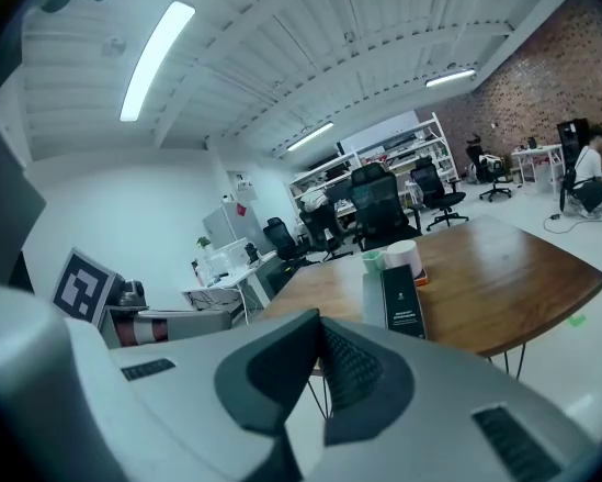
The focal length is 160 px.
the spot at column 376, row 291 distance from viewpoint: 0.34 meters.
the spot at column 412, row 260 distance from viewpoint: 0.37 meters.
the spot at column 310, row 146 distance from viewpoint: 3.98 meters.
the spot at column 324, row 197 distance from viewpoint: 1.95 meters.
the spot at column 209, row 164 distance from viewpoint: 2.42 meters.
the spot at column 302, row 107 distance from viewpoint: 2.49 meters.
